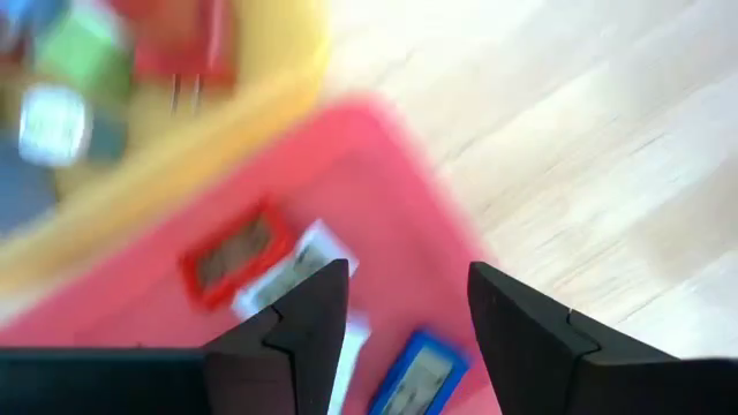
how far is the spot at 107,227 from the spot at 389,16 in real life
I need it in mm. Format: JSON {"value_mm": 206}
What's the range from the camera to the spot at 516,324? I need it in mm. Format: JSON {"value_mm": 77}
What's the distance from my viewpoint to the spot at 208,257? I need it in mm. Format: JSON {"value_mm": 207}
